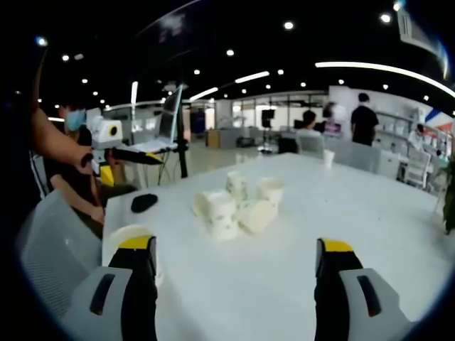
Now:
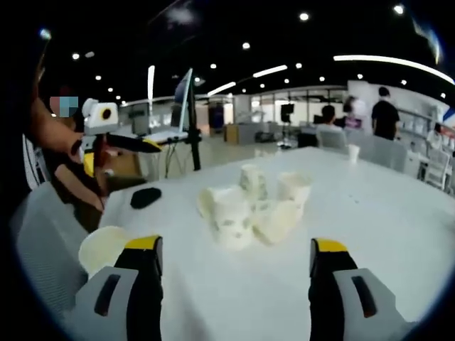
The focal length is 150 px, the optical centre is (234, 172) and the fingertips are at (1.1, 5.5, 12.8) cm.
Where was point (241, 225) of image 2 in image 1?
[229, 219]
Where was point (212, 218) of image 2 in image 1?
[207, 215]
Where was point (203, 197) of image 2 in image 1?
[198, 199]
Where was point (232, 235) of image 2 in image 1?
[223, 227]
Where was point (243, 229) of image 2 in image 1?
[231, 222]
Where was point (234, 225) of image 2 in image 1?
[224, 219]
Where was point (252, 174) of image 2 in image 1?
[236, 180]
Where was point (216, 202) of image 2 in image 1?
[210, 201]
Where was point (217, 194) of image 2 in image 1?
[210, 196]
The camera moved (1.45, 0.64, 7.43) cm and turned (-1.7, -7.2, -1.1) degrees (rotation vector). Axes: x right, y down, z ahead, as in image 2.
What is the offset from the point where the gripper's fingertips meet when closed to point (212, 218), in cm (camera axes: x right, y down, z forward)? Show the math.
In image 1: (207, 215)
Lens distortion: too large to triangulate
Depth by eye ≈ 27.5 cm
Right of the camera ≈ -4.1 cm
Down from the camera ≈ 8.7 cm
From the fingertips = (right, down, depth) - fingertips = (-4.1, 8.7, 27.5) - (1.1, 5.5, 12.8) = (-5.2, 3.2, 14.7) cm
Would closing now pinch that exact spot? no
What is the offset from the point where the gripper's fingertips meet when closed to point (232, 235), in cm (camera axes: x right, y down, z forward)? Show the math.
In image 1: (223, 227)
Lens distortion: small
With the camera's turn undone = (223, 227) rotated by (1.7, 7.2, 1.1) degrees = (241, 222)
Parallax in y = 222 - 235 = -13 px
Pixels from centre = 222 - 172 = 50 px
Depth = (focal length × move down - pixels from centre × move ahead) / parallax = (150 × 0.64 - 50 × 7.43) / (-13) = (96 - 371.5) / (-13) = -275.5 / (-13) = 21.2 cm
Right of the camera ≈ -0.3 cm
Down from the camera ≈ 9.5 cm
From the fingertips = (right, down, depth) - fingertips = (-0.3, 9.5, 21.2) - (1.1, 5.5, 12.8) = (-1.4, 4.0, 8.4) cm
Would closing now pinch that exact spot? no
